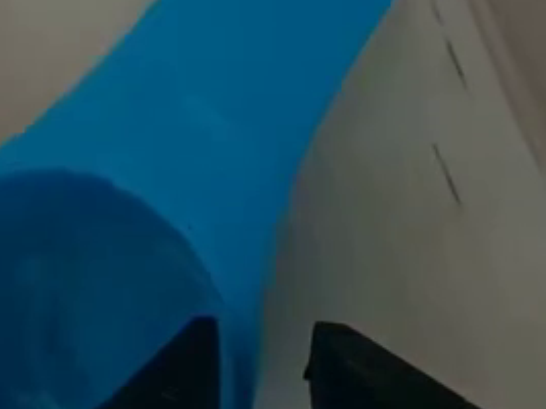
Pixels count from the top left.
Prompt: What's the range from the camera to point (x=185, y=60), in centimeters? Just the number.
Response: 12.2

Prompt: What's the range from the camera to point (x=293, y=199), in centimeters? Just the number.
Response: 14.2

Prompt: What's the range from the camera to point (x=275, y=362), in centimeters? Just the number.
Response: 14.1

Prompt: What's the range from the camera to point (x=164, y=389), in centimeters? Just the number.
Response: 7.6

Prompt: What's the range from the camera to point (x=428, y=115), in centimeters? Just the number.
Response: 13.9

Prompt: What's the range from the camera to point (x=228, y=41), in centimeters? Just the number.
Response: 12.4

